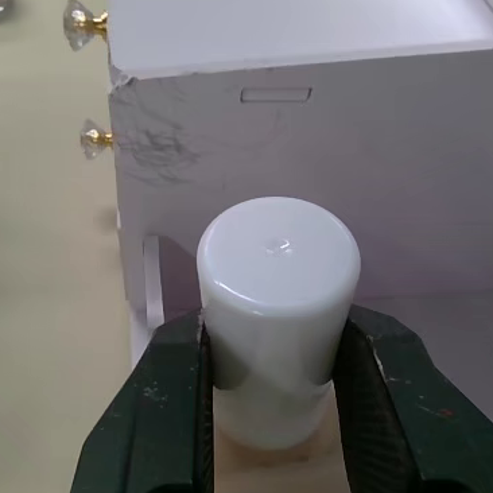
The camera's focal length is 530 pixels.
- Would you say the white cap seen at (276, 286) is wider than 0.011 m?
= Yes
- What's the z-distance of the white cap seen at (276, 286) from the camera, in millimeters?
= 77
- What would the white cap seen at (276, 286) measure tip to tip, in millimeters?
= 48
